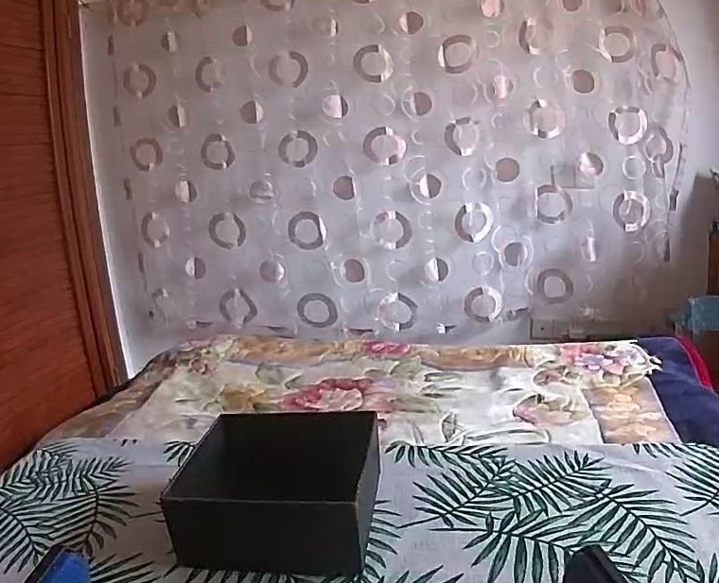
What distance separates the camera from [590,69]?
1959 mm

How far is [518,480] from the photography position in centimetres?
42.5

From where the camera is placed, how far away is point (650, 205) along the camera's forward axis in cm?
202.5

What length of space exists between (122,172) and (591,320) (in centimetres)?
199.8

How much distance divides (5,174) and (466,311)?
1688mm

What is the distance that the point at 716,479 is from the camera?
1.261 feet

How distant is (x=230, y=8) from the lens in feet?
6.912

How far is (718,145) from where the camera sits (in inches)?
76.46

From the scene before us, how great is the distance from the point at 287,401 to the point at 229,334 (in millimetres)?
1164

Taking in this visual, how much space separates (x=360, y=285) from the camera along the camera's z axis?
7.508ft

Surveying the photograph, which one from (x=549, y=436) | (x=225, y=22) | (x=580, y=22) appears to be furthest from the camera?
(x=225, y=22)

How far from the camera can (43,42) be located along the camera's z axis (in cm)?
123.3

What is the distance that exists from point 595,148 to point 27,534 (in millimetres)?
2133

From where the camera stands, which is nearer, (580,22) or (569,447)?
(569,447)

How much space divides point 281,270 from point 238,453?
1892mm

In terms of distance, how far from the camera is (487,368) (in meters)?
1.421

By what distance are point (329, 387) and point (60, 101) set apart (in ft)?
3.340

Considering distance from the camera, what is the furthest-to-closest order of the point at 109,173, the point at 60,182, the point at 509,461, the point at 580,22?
1. the point at 109,173
2. the point at 580,22
3. the point at 60,182
4. the point at 509,461

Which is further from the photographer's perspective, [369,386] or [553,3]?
[553,3]

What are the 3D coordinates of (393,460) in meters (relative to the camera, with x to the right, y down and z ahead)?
(0.029, 0.140, 0.470)

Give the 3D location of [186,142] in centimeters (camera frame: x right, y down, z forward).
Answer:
(-68.4, -62.4, 224.6)

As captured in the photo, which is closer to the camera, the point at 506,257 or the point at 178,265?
the point at 506,257

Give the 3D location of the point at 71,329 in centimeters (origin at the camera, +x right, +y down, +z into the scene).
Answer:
(-73.3, 7.7, 136.1)
